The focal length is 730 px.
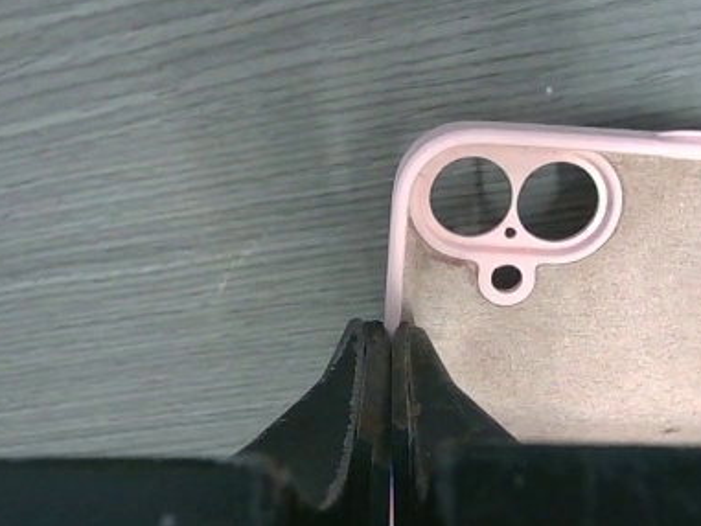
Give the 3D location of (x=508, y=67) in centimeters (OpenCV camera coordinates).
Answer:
(3.3, -4.1, 14.8)

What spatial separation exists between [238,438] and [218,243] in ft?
0.170

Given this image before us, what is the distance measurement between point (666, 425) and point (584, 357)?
2.7cm

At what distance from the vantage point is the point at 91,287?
177 mm

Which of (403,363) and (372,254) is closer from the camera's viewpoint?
(403,363)

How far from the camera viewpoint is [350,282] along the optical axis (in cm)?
16.8

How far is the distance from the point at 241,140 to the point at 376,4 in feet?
0.135

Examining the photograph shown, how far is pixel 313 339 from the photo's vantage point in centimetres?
17.4

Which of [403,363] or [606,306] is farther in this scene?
[606,306]

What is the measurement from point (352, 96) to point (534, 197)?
0.146 feet

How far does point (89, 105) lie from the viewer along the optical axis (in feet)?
0.532

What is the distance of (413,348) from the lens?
125 mm

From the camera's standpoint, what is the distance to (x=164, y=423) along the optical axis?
0.187m

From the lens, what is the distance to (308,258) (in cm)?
16.8

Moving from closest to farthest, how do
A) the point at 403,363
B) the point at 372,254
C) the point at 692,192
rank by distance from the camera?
the point at 403,363
the point at 692,192
the point at 372,254

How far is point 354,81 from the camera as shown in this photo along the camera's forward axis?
6.02 inches

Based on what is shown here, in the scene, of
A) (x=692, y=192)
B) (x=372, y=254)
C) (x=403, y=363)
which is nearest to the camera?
(x=403, y=363)

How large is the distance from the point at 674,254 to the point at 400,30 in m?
0.075

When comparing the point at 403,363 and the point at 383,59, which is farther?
the point at 383,59

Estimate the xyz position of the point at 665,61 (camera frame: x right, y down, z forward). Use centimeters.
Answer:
(6.5, -4.2, 14.3)

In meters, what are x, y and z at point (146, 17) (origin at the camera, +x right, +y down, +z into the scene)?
(-0.043, -0.052, 0.154)

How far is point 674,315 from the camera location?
0.505 ft
